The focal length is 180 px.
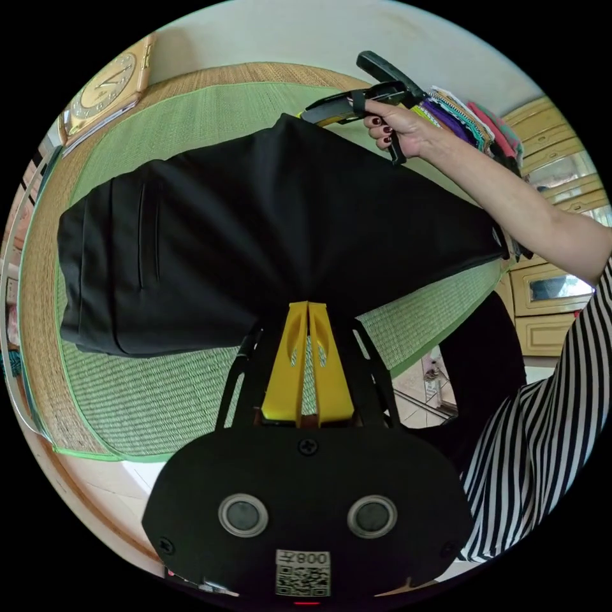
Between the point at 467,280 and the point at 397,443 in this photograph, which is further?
the point at 467,280

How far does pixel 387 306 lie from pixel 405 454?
0.783 feet

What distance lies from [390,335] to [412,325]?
5.2cm

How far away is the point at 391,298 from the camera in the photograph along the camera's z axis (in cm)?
25.6

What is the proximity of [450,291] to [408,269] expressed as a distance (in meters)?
0.152

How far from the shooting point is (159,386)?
0.172 metres

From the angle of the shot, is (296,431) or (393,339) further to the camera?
(393,339)

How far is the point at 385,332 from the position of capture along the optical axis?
0.255m

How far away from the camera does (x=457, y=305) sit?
1.051 feet

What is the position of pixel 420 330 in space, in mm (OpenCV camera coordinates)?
(191, 30, 278)

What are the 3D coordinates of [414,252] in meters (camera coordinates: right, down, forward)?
(0.176, -0.102, 0.265)

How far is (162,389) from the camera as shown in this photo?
0.173 meters

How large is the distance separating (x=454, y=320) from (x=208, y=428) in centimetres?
47.8

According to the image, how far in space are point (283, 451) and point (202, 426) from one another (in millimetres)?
219

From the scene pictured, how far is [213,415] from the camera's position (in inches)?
7.46

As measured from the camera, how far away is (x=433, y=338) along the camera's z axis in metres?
0.285

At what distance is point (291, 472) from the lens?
40 mm

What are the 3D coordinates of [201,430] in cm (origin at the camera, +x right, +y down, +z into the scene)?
(-14.3, 15.4, 18.1)

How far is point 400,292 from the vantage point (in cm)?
26.1
